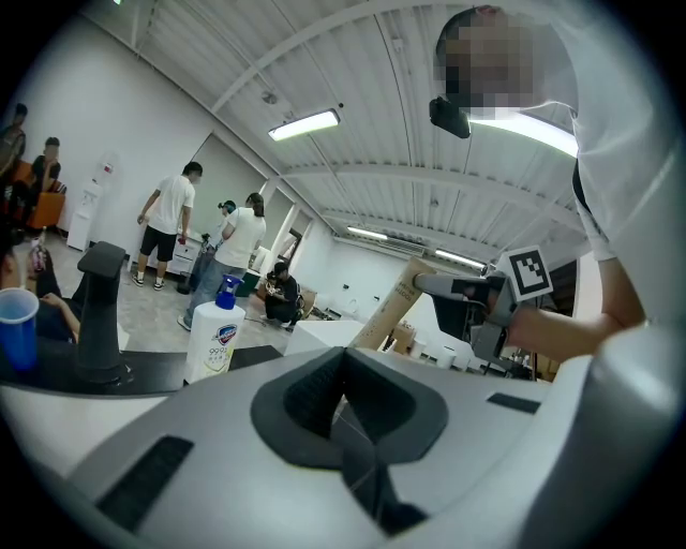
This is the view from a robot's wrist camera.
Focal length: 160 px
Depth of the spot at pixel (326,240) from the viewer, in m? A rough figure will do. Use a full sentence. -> The spot at pixel (326,240) appears at a camera distance of 5.2 m.
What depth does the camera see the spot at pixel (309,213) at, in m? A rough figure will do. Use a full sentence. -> The spot at pixel (309,213) sits 4.5 m from the camera.
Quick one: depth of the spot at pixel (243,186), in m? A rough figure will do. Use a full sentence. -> Seen from the camera, the spot at pixel (243,186) lies at a depth of 2.8 m.
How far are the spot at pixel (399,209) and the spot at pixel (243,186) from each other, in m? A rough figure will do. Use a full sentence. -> The spot at pixel (243,186) lies at a distance from the spot at pixel (399,209) of about 3.2 m.
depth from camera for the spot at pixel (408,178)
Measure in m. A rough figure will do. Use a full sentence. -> Looking through the camera, the spot at pixel (408,178) is about 2.0 m away.
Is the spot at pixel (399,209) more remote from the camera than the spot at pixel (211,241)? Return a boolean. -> True
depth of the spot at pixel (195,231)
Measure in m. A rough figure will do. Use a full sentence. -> The camera is separated from the spot at pixel (195,231) by 2.3 m.
